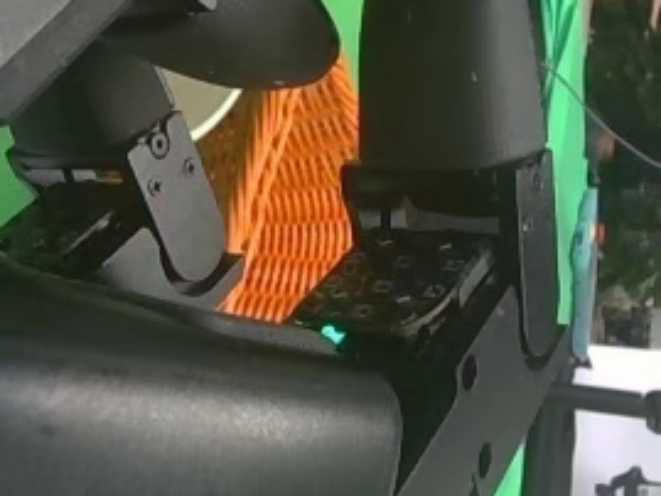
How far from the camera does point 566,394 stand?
0.96 metres

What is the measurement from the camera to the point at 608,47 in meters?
4.30

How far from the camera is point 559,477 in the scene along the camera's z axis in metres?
1.42

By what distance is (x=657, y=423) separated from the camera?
3.062ft

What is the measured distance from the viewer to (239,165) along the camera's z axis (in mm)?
363
